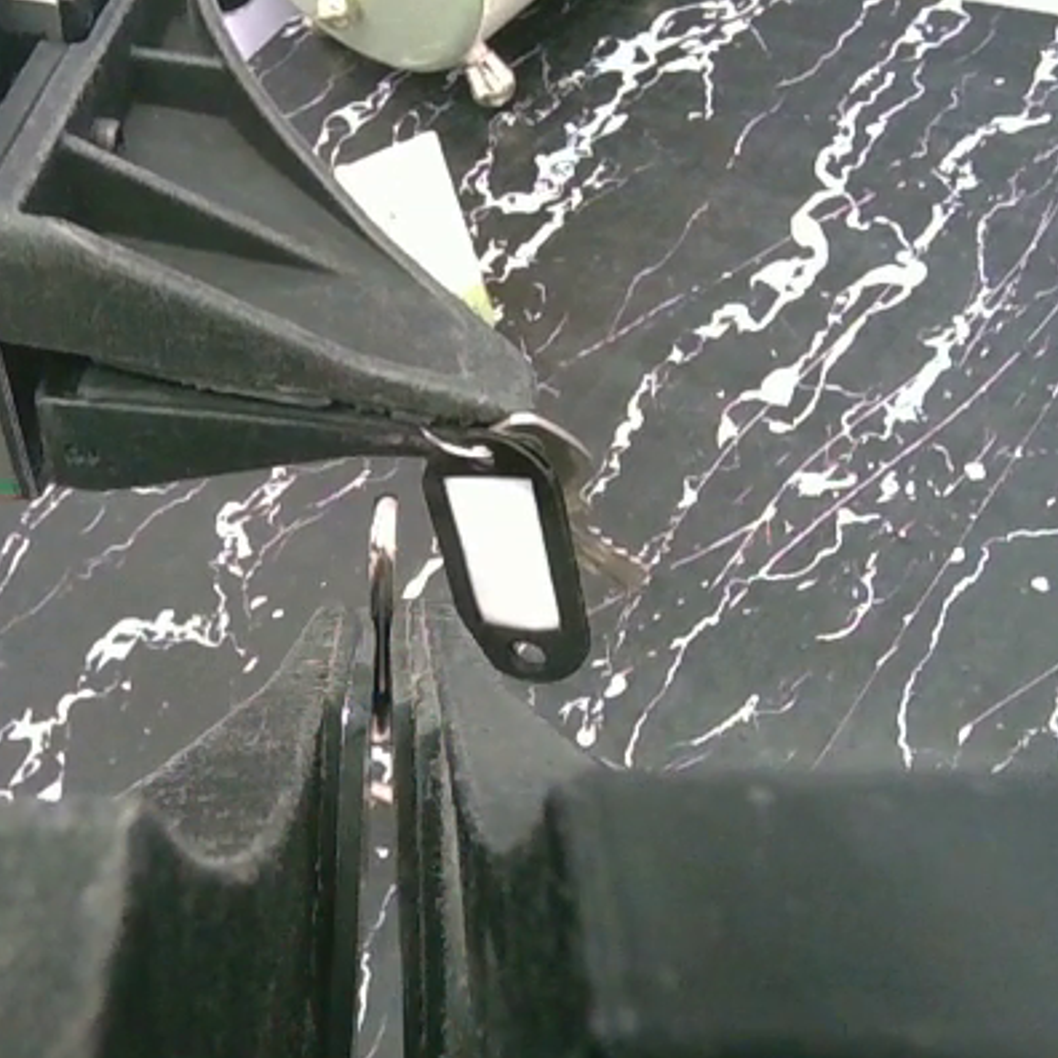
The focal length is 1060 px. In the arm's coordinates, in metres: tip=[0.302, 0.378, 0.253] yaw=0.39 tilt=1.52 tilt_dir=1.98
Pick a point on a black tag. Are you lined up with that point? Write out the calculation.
Black tag: pixel (490, 484)
Going straight down, the gripper lands at: (611, 963)
Offset right in the image ≈ 0.020 m (measured in the arm's xy plane; from this camera angle, the point appears left of the landing spot)
Offset up in the image ≈ 0.020 m
Image right, in the arm's axes = (cos(yaw), sin(yaw)) = (cos(0.39), sin(0.39)) = (0.925, 0.380)
Image up, in the arm's axes = (-sin(yaw), cos(yaw)) = (-0.380, 0.925)
Move = offset right × image right + offset up × image up = 0.020 × (0.925, 0.380) + 0.020 × (-0.380, 0.925) = (0.011, 0.026) m
Goal = tip + move = (0.302, 0.378) + (0.011, 0.026) = (0.313, 0.404) m
Length of the move = √(0.011² + 0.026²) = 0.028 m
Lined up (within 0.02 m)? 0.028 ≥ 0.02, so no
